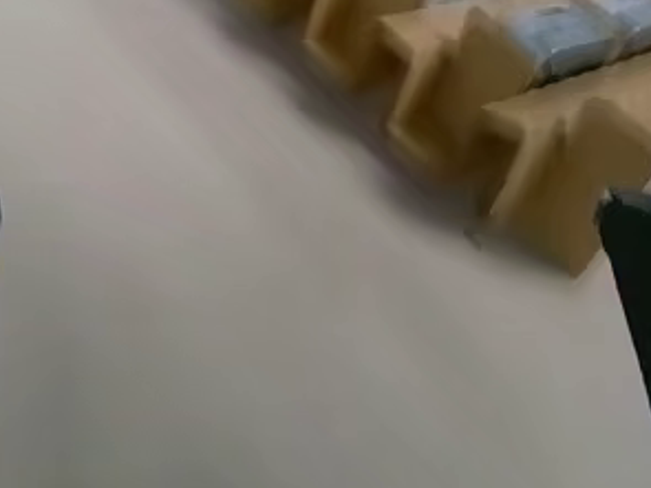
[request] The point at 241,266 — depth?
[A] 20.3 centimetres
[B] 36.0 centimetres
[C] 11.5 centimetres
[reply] A
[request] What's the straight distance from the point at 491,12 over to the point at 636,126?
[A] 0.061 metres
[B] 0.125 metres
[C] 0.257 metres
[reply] A
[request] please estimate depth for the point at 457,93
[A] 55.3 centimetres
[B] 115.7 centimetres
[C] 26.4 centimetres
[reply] C
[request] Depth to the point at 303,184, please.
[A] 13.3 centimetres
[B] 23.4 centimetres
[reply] B
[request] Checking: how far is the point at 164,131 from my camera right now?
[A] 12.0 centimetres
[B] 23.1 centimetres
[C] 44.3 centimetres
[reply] B
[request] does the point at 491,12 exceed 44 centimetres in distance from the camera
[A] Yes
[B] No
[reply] B
